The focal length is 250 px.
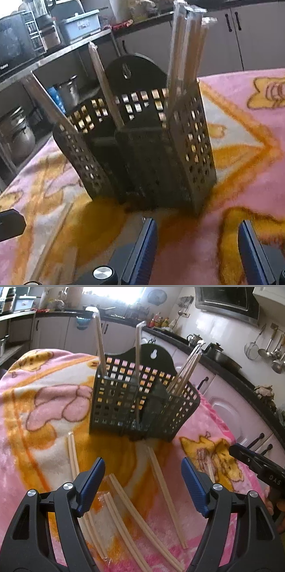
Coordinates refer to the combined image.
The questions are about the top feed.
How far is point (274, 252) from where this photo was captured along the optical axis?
0.08 metres

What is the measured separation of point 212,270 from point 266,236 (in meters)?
0.06

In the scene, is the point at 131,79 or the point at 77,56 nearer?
the point at 131,79

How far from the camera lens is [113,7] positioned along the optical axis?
1866 millimetres

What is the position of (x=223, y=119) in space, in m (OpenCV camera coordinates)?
(0.131, -0.039, 0.389)

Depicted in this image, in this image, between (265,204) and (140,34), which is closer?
(265,204)

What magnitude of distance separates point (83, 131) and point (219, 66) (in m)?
1.47

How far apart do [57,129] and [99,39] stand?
1650 millimetres

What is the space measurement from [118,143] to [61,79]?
1704 mm

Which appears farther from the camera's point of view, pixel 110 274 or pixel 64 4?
pixel 64 4

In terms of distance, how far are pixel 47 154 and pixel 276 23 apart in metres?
1.47

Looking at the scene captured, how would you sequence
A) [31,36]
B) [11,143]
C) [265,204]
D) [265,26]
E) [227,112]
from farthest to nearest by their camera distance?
[265,26], [31,36], [11,143], [227,112], [265,204]

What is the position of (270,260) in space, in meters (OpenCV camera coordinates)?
(0.047, 0.045, 0.077)

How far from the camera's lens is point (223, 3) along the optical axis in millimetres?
1327

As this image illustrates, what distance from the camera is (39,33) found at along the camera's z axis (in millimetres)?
1154

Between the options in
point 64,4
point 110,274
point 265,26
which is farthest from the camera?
point 64,4

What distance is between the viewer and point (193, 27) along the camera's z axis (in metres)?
0.21

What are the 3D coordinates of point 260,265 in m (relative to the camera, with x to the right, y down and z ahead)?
(0.041, 0.045, 0.074)

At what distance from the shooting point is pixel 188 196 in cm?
23.8

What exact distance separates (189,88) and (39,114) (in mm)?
1250

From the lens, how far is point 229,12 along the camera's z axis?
1342 mm

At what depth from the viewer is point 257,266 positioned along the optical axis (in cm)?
7.5

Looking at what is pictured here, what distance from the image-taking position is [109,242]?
262 millimetres
